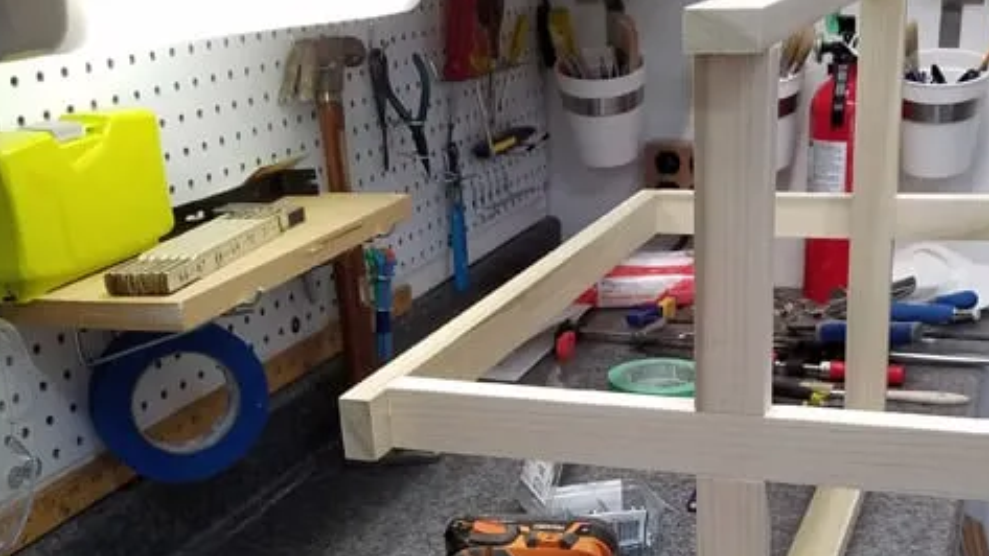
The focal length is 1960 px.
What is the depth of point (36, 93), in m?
1.53
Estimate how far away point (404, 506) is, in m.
1.80
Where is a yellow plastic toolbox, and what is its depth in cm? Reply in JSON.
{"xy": [59, 199], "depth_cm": 148.3}
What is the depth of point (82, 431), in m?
1.60
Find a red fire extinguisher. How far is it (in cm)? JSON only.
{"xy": [831, 168], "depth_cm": 224.5}
